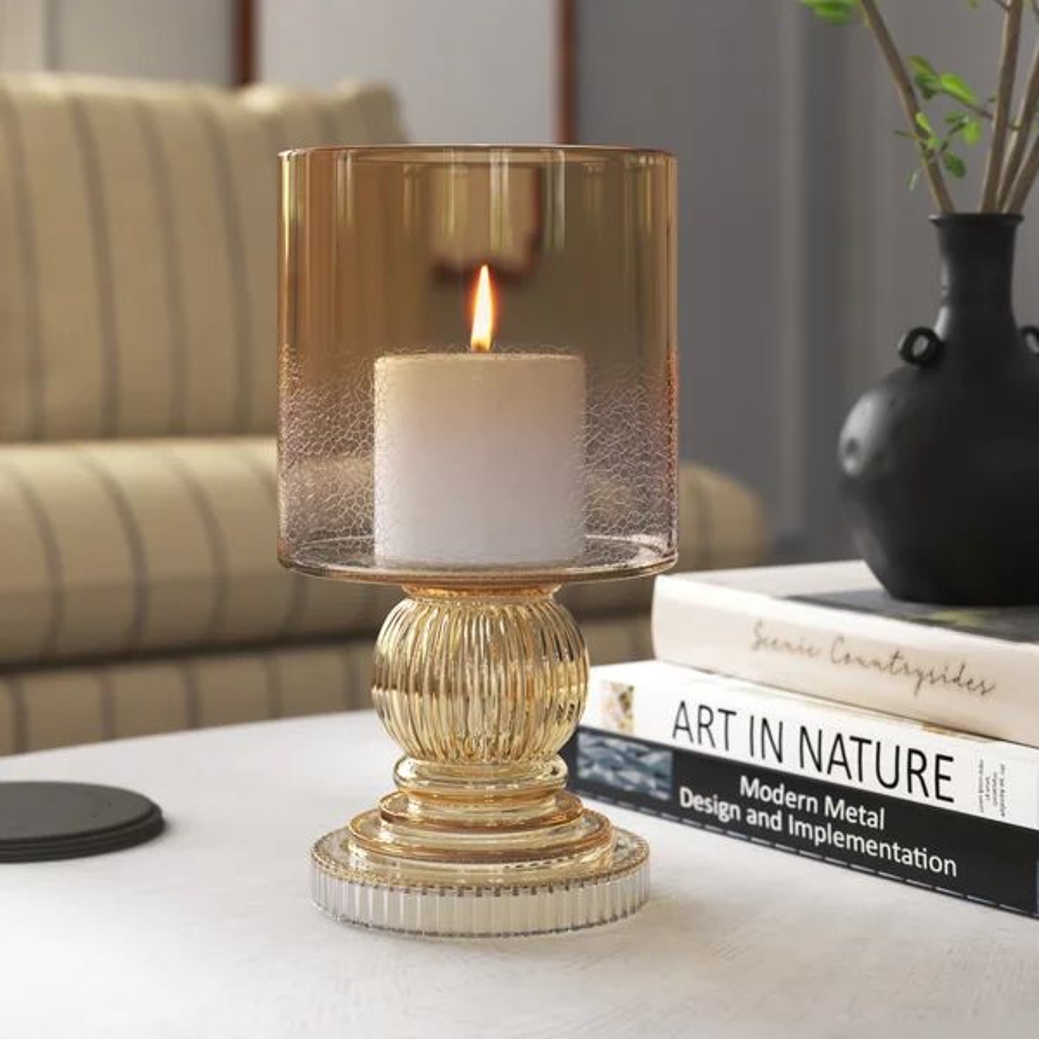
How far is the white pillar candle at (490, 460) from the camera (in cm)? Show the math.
Opposite edges: (475, 352), (475, 567)
Real size: about 7.7 cm
Apparent size = 567 - 352 = 215 px
Focal length: about 4210 px
Depth = focal length * real size / apparent size = 4210 * 7.7 / 215 = 150.8 cm
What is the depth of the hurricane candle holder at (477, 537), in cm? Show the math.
Opposite edges: (477, 146), (477, 934)
Real size: about 28.5 cm
Apparent size = 934 - 146 = 788 px
Depth = focal length * real size / apparent size = 4210 * 28.5 / 788 = 152.3 cm
